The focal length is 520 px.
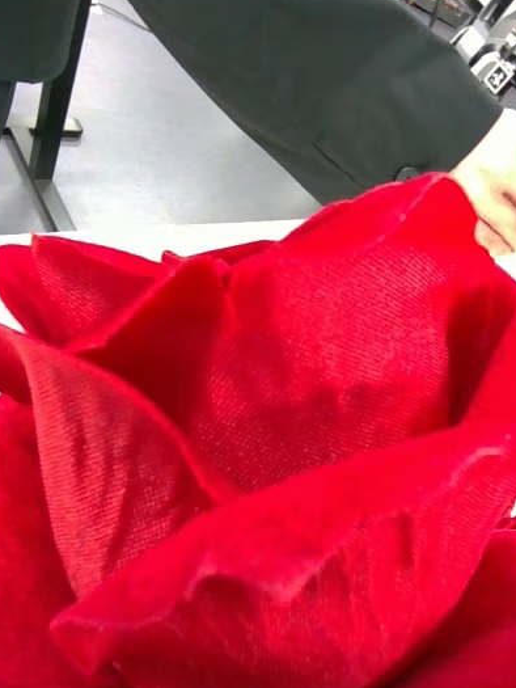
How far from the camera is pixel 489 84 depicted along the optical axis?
199.6 centimetres

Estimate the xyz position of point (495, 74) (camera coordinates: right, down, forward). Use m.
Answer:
(0.942, -1.072, 1.975)

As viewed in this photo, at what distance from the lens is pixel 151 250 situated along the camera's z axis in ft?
1.683

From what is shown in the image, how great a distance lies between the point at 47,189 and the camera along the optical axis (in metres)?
1.460

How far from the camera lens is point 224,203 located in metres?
1.822

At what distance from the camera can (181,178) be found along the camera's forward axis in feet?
5.846

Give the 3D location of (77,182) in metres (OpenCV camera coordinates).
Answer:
(-0.536, -0.481, 1.542)

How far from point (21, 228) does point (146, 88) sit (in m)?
0.923

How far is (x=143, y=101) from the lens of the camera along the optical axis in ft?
6.264

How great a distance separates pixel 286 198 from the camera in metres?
2.021

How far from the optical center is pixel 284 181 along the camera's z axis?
6.819 feet

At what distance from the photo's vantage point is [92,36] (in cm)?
196.7

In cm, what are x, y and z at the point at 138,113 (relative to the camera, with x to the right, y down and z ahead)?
(-43.3, -83.5, 185.9)
